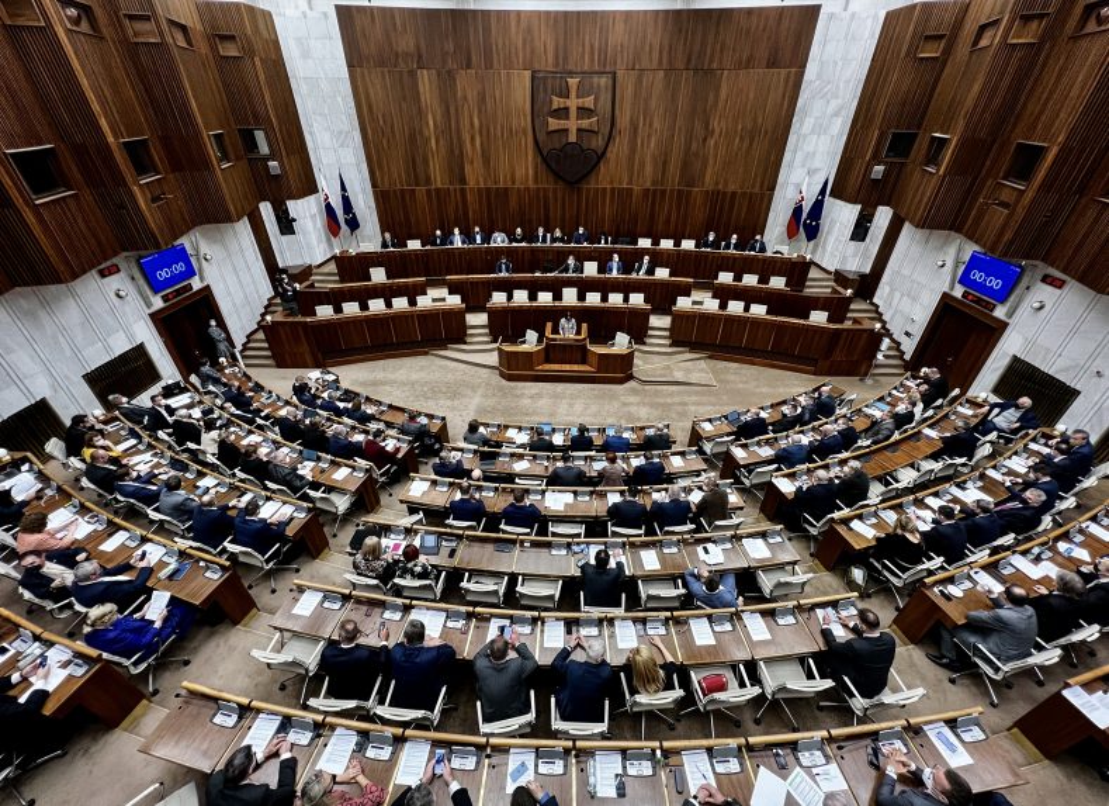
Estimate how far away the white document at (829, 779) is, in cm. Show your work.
Opposite edges: (816, 782), (843, 775)
Real span ≈ 23.6 cm
Span in the image = sqrt((843 - 816)^2 + (782 - 775)^2) = 28 px
Focal length ≈ 480 px
Depth = focal length * real span / span in the image = 480 * 23.6 / 28 = 404.6 cm
